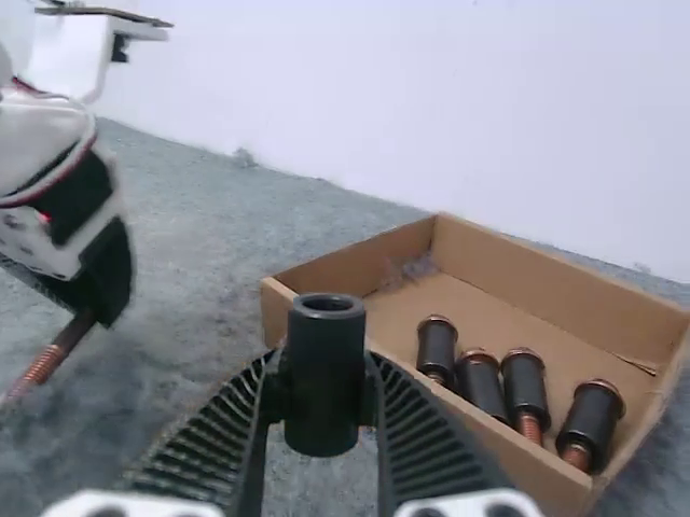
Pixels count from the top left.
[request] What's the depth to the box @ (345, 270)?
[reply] ~31.1 cm
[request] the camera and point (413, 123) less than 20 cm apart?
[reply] no
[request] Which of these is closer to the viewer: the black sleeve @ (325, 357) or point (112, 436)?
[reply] the black sleeve @ (325, 357)
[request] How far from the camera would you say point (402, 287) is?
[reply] ~34.6 cm
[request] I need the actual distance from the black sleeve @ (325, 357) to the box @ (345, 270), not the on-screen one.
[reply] ~19.9 cm
